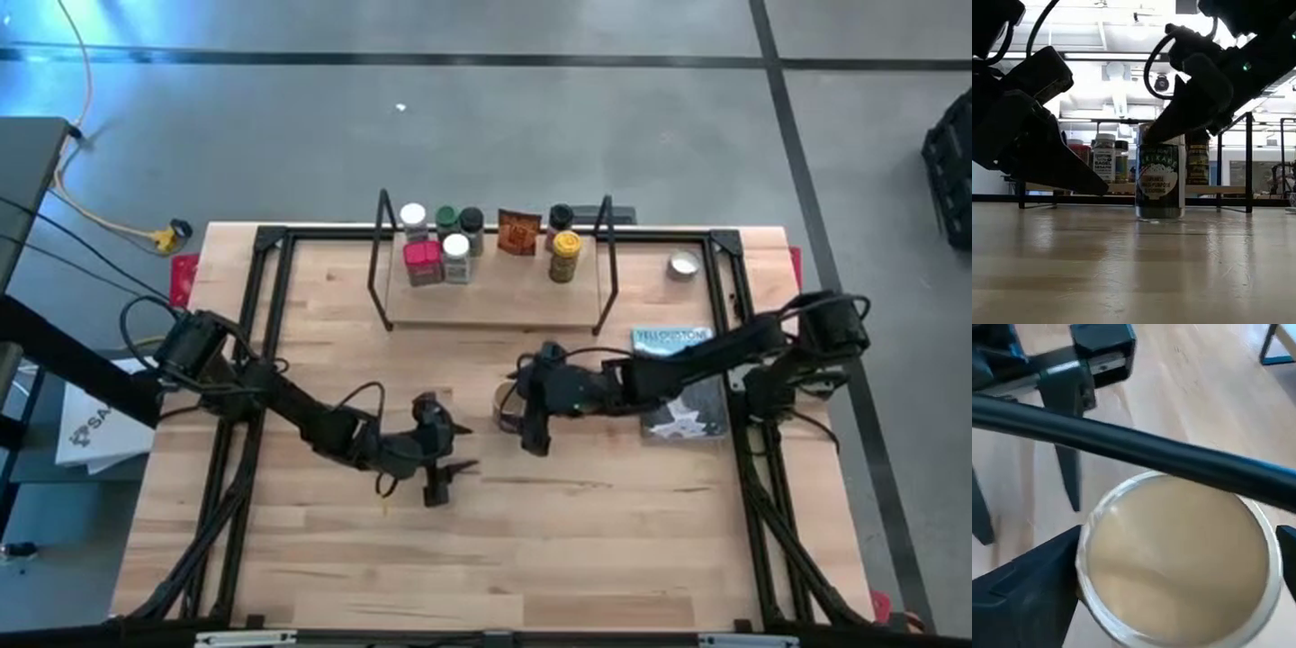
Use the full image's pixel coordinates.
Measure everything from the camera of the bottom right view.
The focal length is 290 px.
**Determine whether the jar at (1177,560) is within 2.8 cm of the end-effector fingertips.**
Yes.

